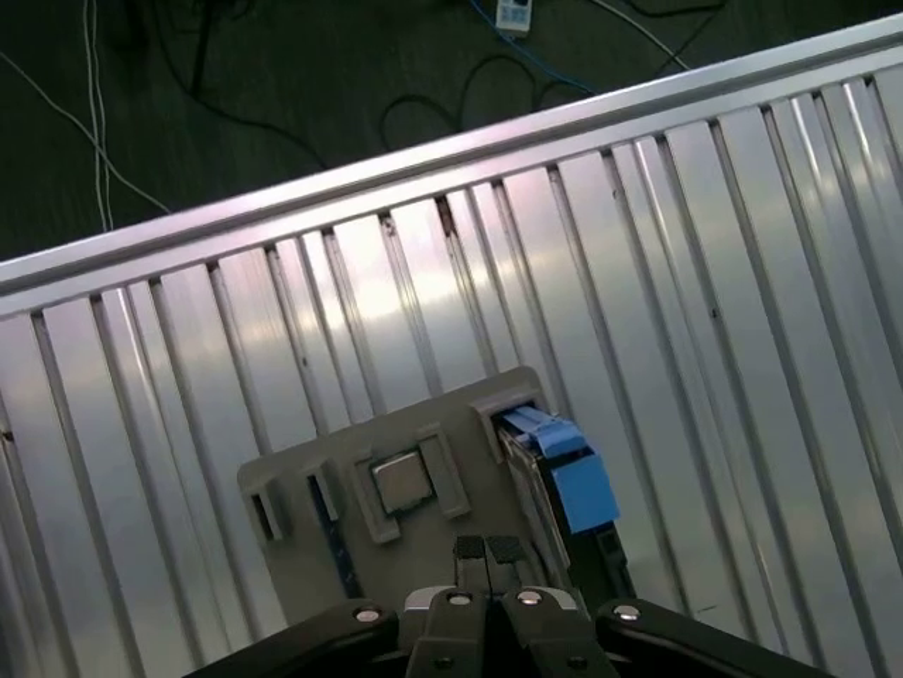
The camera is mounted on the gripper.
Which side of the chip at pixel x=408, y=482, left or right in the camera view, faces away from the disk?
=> Left.
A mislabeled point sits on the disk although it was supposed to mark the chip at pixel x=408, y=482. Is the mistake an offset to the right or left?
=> Right.
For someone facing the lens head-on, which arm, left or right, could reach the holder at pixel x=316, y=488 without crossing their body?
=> Right.
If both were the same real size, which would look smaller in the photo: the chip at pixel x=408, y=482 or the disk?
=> The chip.
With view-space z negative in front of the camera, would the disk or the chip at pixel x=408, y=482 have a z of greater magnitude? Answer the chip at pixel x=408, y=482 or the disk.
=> The chip.
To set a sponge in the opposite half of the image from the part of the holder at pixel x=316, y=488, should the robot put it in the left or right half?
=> Right.
